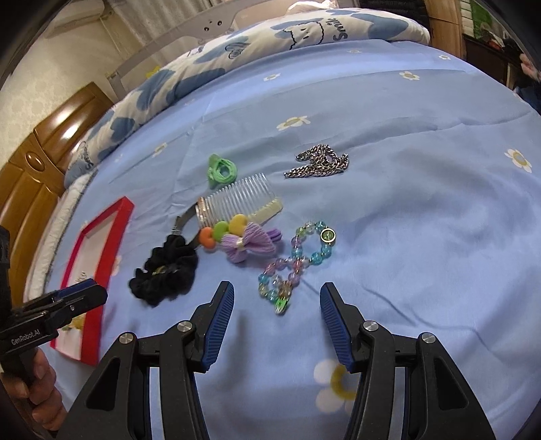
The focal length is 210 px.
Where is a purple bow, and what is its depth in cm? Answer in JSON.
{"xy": [256, 240], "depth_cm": 14.8}
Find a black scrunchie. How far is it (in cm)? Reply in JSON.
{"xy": [171, 265], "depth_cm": 17.8}
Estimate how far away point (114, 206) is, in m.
0.313
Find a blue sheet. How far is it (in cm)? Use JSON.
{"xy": [432, 211], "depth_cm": 13.1}
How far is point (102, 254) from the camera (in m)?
0.225
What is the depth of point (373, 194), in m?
0.160
